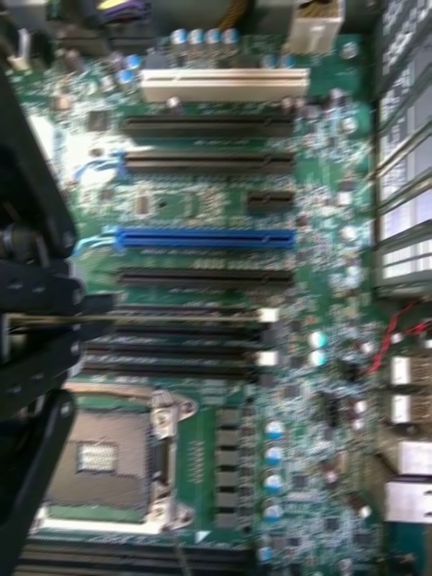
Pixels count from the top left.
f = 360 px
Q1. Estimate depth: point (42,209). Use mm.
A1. 88

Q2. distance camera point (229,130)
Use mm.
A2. 188

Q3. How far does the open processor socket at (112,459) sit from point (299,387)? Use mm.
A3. 105

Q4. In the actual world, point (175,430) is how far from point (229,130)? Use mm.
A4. 160

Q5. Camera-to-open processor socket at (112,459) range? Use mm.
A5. 184

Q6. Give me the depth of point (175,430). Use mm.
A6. 182

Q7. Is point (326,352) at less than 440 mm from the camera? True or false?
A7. True

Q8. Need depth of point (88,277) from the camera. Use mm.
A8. 192

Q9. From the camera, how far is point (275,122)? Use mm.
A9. 181

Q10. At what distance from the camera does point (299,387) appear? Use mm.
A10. 183

